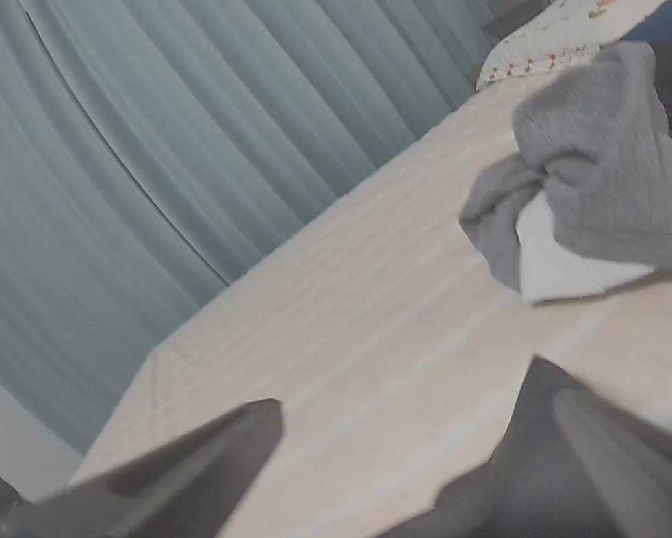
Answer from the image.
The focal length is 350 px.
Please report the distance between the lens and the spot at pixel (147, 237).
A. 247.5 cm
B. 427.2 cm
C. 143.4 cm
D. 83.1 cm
C
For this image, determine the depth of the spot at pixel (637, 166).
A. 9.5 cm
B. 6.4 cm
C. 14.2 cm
C
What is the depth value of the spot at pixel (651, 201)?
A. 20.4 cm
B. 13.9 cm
B
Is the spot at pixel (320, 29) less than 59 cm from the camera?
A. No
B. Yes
A
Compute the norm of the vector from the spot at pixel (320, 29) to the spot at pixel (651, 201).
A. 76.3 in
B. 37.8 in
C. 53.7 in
C
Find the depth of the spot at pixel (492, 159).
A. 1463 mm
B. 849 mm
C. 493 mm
C
